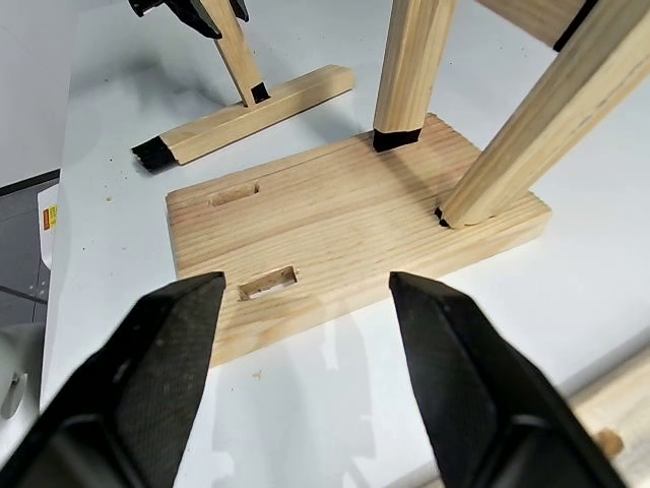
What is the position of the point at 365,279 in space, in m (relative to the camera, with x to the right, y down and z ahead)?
(0.026, 0.010, 0.175)

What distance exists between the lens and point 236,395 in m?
0.168

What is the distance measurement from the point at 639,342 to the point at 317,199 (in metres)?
0.199

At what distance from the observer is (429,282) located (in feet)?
0.295

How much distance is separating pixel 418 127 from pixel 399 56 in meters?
0.051

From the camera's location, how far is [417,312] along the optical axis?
3.26 inches

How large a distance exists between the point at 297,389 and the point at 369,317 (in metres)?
0.058

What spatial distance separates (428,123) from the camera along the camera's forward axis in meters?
0.251

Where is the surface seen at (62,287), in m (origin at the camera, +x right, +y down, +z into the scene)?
(-0.182, 0.018, 0.218)

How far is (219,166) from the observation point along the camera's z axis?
0.920ft

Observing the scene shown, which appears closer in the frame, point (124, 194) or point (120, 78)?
point (124, 194)

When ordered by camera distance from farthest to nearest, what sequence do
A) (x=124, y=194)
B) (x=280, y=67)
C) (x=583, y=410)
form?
(x=280, y=67), (x=124, y=194), (x=583, y=410)

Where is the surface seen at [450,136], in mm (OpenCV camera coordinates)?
(100, -96, 237)

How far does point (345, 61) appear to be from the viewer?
371mm

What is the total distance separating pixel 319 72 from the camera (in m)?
0.321

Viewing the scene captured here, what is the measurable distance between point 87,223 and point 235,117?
155 mm

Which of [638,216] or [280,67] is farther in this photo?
[280,67]

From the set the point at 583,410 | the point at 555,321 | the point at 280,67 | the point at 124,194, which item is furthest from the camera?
the point at 280,67

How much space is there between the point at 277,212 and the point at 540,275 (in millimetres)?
171

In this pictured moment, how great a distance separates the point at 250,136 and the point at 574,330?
29.4 centimetres

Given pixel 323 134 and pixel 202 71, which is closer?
pixel 323 134

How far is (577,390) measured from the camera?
0.152m

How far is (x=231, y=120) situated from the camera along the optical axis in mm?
287
